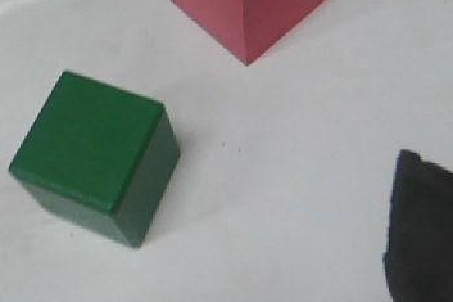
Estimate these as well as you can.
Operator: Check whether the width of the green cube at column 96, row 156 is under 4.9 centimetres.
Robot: No
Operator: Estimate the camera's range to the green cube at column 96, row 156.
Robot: 0.246 metres from the camera.
